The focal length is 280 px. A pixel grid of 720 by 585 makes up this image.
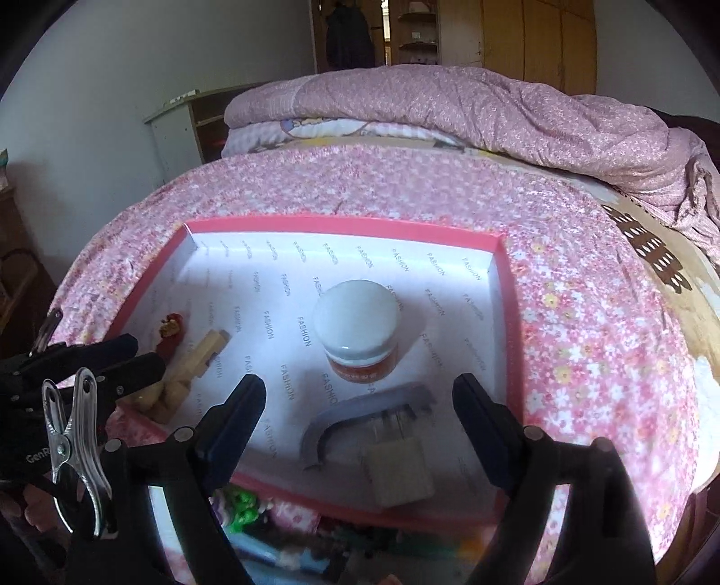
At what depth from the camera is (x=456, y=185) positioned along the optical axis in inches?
14.19

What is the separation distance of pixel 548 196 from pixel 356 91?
0.55 meters

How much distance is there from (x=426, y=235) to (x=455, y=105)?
0.58 metres

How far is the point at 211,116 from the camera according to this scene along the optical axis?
3.495 feet

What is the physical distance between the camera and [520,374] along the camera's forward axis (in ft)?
0.38

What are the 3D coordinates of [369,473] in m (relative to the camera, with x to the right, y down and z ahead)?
(0.004, 0.075, 0.105)

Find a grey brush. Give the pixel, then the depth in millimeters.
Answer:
(358, 400), 138 millimeters

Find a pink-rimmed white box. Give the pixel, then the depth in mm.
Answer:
(341,222), 203 mm

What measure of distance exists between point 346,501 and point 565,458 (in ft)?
0.34

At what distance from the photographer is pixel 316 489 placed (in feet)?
0.39

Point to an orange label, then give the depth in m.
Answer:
[363, 371], 0.137 m

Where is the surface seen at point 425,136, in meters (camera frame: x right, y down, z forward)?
(0.167, -0.426, 0.605)

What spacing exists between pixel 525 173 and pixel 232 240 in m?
0.51

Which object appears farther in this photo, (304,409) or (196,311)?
(196,311)

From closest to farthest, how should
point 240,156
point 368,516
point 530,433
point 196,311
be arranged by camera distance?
1. point 530,433
2. point 368,516
3. point 196,311
4. point 240,156

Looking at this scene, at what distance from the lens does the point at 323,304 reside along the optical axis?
0.443 feet

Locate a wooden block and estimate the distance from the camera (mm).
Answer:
(205,355), 162 mm

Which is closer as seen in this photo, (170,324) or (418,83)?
(170,324)

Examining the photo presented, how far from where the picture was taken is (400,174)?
38.3 centimetres

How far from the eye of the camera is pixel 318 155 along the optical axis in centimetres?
45.3

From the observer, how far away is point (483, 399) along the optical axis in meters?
0.09
